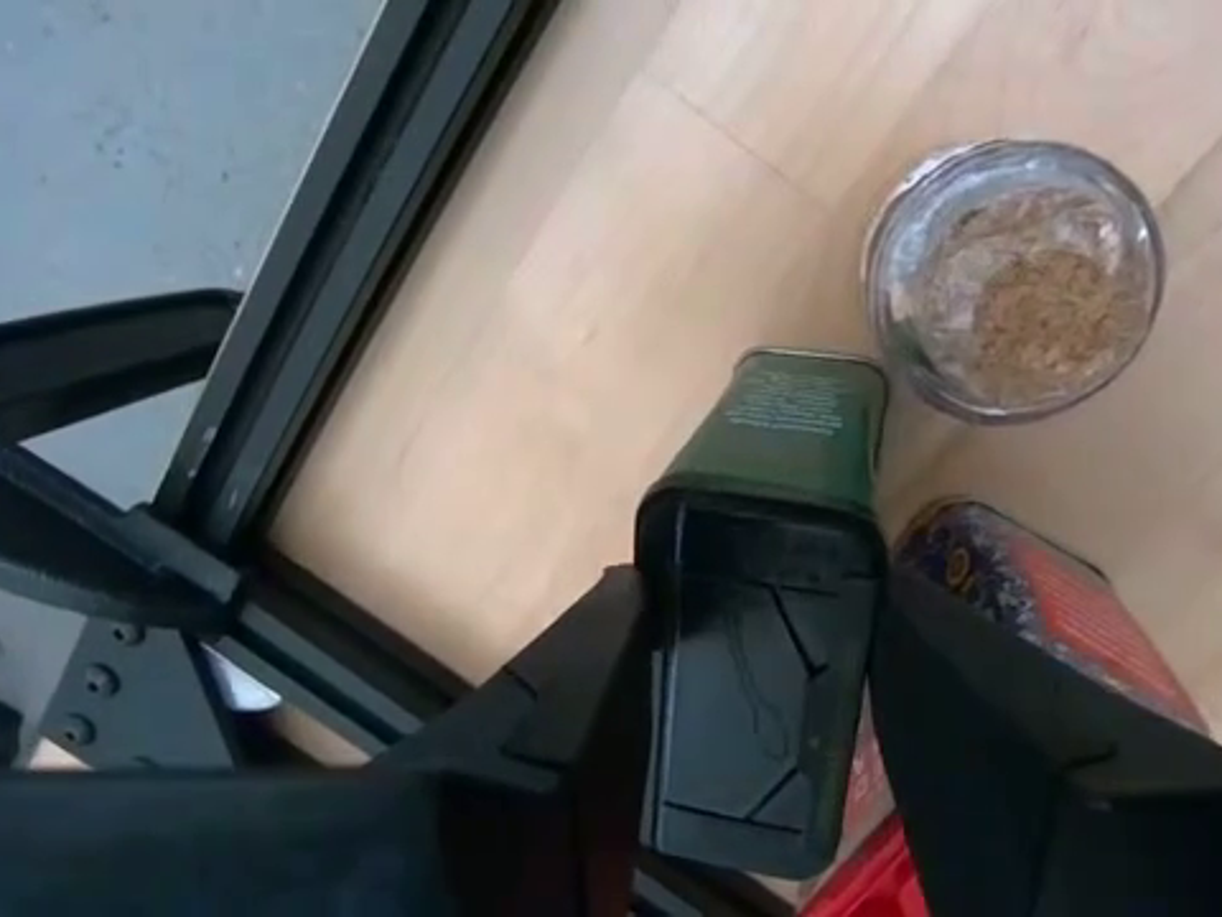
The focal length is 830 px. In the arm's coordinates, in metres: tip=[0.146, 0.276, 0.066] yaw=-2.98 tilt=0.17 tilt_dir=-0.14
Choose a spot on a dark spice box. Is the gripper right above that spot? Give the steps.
Dark spice box: at (752, 599)
Where the gripper would land: (762, 611)
Error right in the picture ≈ -0.001 m
Error up in the picture ≈ 0.006 m
Picture right, in the arm's axes = (cos(yaw), sin(yaw)) = (cos(-2.98), sin(-2.98)) = (-0.987, -0.161)
Picture up, in the arm's axes = (-sin(yaw), cos(yaw)) = (0.161, -0.987)
Move = error right × picture right + error up × picture up = -0.001 × (-0.987, -0.161) + 0.006 × (0.161, -0.987) = (0.002, -0.006) m
Target = tip + move = (0.146, 0.276) + (0.002, -0.006) = (0.148, 0.270) m
Distance to move = √(0.002² + (-0.006)²) = 0.006 m
Lined up (within 0.02 m)? 0.006 < 0.02, so yes
